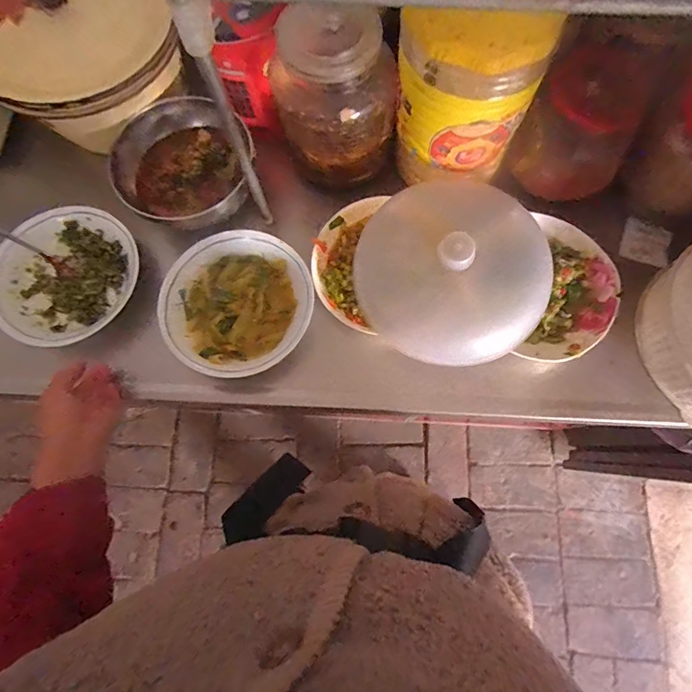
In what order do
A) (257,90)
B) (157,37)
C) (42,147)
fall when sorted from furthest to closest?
(42,147) > (257,90) > (157,37)

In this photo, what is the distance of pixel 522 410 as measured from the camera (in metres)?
0.540

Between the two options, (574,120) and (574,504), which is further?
(574,504)

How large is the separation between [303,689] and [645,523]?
4.360ft

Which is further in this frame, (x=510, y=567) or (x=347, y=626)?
(x=510, y=567)

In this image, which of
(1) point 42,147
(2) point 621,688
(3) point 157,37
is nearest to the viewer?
(3) point 157,37

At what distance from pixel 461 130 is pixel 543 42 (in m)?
0.105

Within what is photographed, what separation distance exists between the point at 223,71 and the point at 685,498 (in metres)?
1.448

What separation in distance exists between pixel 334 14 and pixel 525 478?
1199 mm

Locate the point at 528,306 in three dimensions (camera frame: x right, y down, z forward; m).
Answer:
(0.200, -0.044, 0.470)

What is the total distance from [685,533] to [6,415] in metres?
1.947

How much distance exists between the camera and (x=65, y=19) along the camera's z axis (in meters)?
0.523

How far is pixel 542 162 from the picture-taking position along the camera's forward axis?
18.74 inches

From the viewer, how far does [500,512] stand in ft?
4.018

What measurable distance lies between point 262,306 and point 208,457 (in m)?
0.910

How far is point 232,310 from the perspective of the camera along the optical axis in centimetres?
53.6

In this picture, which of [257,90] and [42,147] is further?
[42,147]

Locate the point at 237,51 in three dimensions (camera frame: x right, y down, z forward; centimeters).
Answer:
(-12.5, -34.2, 49.4)

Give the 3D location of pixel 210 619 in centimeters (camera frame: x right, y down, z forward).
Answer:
(-6.7, 13.5, 23.1)

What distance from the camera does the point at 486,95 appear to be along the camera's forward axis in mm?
399

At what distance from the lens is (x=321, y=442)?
126.5 centimetres

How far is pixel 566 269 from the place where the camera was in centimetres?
51.0

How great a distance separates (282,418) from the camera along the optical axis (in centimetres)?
129.3
